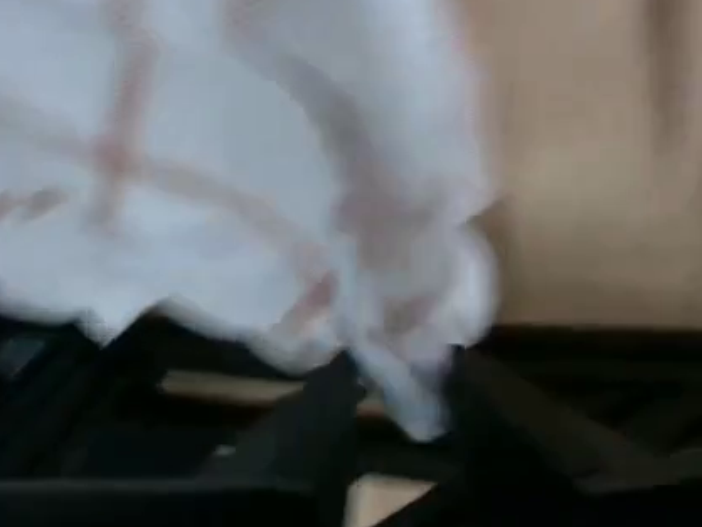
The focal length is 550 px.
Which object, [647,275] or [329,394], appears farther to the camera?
[647,275]

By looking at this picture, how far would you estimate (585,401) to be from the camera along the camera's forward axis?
0.569ft

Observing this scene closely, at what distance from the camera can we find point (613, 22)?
0.117 m

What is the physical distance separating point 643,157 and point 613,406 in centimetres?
8.3

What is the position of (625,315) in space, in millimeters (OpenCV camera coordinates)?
(82, 16, 161)

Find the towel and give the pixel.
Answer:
(206, 159)

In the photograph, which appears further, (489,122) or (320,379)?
(489,122)

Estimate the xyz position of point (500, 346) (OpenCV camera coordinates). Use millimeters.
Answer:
(50, 27, 179)

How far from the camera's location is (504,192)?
0.150 meters

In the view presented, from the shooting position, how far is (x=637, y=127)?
12.8 centimetres

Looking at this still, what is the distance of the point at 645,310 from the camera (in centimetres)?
15.7

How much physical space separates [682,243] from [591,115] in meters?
0.043

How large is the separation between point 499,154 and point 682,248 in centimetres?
5.5

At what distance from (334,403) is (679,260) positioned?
0.377 feet

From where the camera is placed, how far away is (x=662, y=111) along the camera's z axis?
124 millimetres

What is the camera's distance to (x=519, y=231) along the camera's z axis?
156 millimetres

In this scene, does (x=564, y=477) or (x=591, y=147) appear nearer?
(x=564, y=477)

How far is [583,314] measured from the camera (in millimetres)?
165
